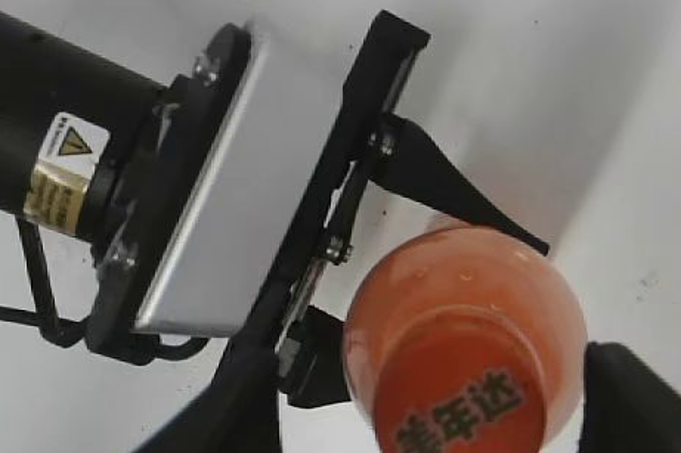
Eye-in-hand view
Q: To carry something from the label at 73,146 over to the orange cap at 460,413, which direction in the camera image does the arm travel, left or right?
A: Right
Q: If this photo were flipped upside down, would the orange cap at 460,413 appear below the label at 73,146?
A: No
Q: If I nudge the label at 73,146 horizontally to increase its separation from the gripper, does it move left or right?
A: Left
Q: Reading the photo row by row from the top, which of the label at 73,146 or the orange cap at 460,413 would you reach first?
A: The label
